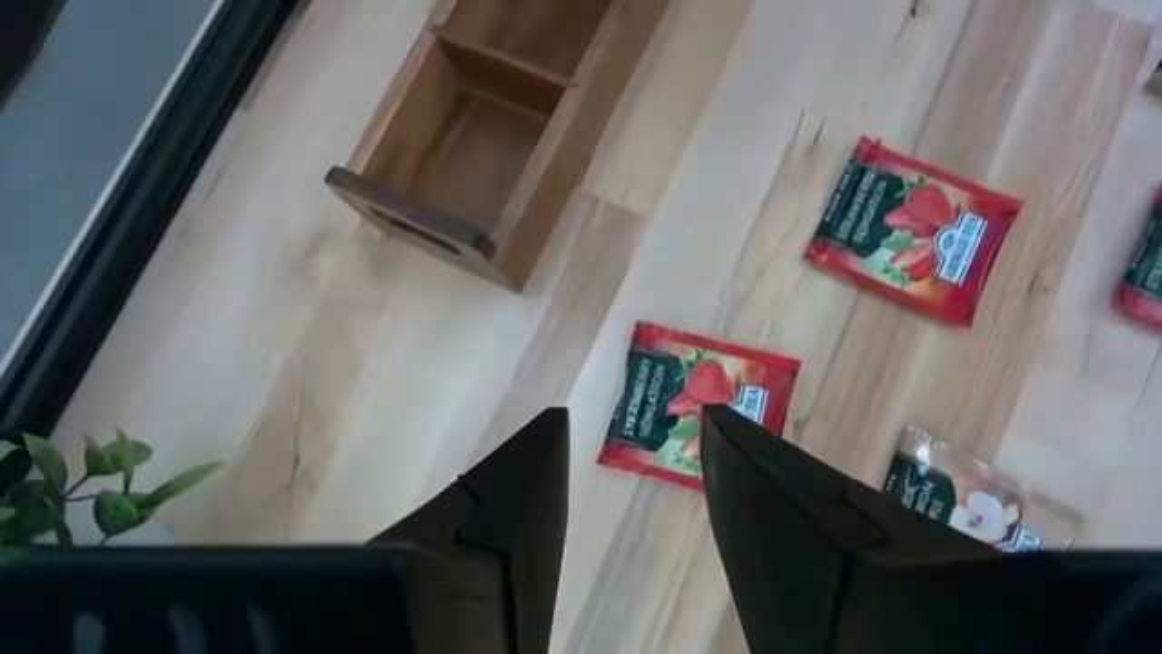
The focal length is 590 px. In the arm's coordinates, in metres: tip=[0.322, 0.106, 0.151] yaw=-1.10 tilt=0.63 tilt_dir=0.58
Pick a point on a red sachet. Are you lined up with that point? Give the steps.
Red sachet: at (914, 226)
Spot straight below the gripper: (638, 471)
Offset right in the image ≈ 0.125 m
Offset up in the image ≈ 0.105 m
Image right, in the arm's axes = (cos(yaw), sin(yaw)) = (cos(-1.10), sin(-1.10)) = (0.454, -0.891)
Image up, in the arm's axes = (-sin(yaw), cos(yaw)) = (0.891, 0.454)
Move = offset right * image right + offset up * image up = 0.125 * (0.454, -0.891) + 0.105 * (0.891, 0.454) = (0.150, -0.064) m
Target = tip + move = (0.322, 0.106) + (0.150, -0.064) = (0.472, 0.042) m
Distance to move = sqrt(0.150^2 + (-0.064)^2) = 0.163 m
Lined up (within 0.02 m)? 0.163 >= 0.02, so no
